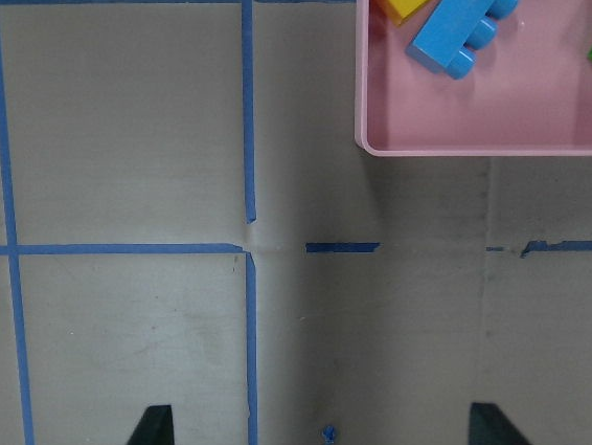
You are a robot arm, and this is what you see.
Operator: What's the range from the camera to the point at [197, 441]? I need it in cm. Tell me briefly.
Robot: The point at [197, 441] is at a depth of 51.0 centimetres.
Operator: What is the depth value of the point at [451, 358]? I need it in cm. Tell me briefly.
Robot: The range from the camera to the point at [451, 358] is 50.4 centimetres.
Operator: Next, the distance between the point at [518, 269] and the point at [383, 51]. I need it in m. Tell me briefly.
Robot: Straight-line distance, the point at [518, 269] to the point at [383, 51]: 0.254 metres.
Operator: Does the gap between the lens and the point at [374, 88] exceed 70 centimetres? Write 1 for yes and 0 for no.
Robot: 0
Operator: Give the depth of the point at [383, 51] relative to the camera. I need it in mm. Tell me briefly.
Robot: In this image, the depth of the point at [383, 51] is roughly 463 millimetres.
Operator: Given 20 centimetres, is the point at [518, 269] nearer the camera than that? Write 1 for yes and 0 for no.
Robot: 0
